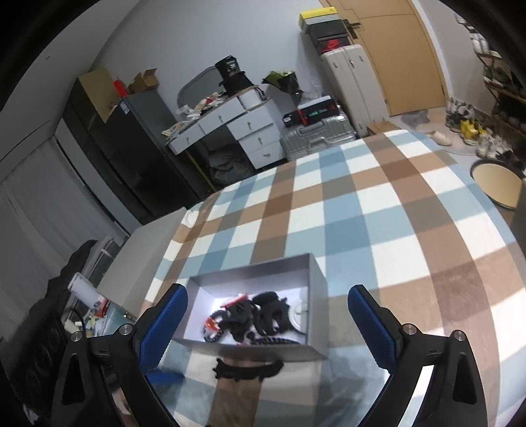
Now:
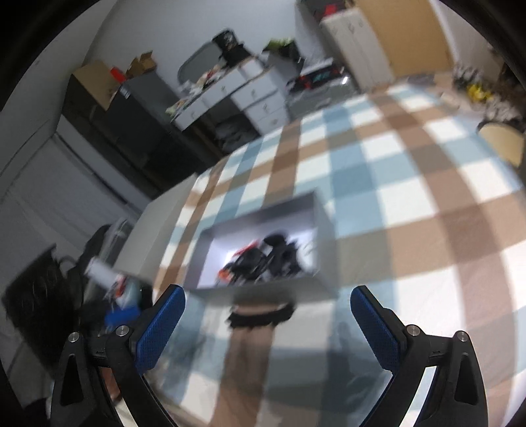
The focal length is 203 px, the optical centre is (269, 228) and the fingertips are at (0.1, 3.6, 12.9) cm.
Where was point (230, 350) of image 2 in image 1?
[215, 399]
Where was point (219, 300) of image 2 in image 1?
[205, 348]
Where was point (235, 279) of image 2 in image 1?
[222, 331]
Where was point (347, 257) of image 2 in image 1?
[339, 318]
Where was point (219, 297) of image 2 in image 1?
[205, 345]
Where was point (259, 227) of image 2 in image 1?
[250, 281]
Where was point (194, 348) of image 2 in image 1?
[178, 393]
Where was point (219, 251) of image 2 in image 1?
[207, 298]
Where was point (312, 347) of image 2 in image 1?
[300, 404]
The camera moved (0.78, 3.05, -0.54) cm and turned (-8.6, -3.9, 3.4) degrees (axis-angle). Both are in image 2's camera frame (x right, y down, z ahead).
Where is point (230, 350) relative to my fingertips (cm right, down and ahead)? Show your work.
Same point in image 1: (215, 399)
Lens distortion: too large to triangulate
Depth by eye ≈ 21.5 cm
Right of the camera ≈ -4.8 cm
Down from the camera ≈ 15.1 cm
Offset = (right, down, depth) - fingertips = (-4.8, 15.1, 21.5) - (0.1, 3.6, 12.9) = (-4.9, 11.5, 8.6) cm
Between the fingers? no
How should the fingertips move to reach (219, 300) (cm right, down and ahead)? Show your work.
Same point in image 1: (205, 348)
Lens distortion: too large to triangulate
Depth by eye ≈ 23.6 cm
Right of the camera ≈ -6.2 cm
Down from the camera ≈ 8.9 cm
Offset = (right, down, depth) - fingertips = (-6.2, 8.9, 23.6) - (0.1, 3.6, 12.9) = (-6.3, 5.3, 10.7) cm
Between the fingers? no
